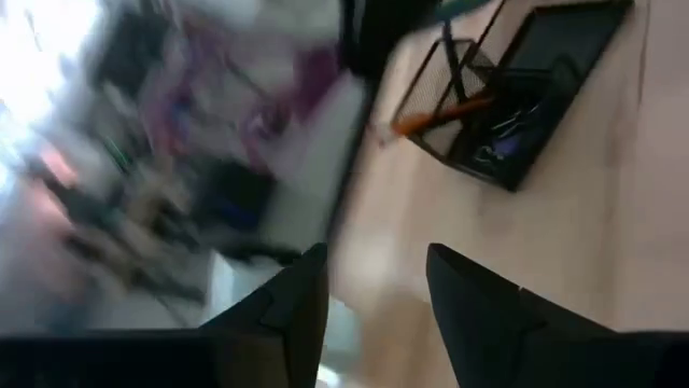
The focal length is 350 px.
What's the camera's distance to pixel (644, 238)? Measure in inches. 9.8 inches
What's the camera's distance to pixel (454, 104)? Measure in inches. 15.2 inches
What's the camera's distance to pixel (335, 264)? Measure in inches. 20.8 inches
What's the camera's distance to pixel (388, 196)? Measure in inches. 19.1 inches
